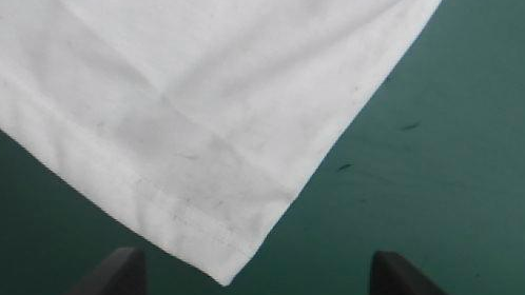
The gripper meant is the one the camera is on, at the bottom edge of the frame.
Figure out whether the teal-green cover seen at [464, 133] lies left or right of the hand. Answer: Right
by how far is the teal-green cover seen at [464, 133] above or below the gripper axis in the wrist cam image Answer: Up by 3 millimetres
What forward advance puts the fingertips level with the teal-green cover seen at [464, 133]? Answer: 104 millimetres
